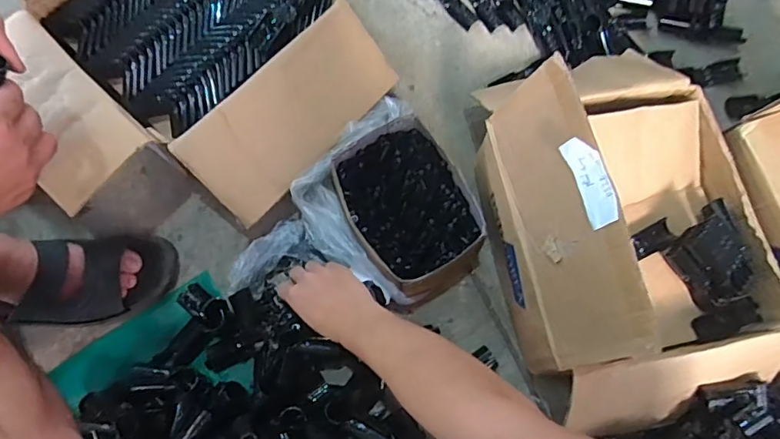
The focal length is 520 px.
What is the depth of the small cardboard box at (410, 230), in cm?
69.8
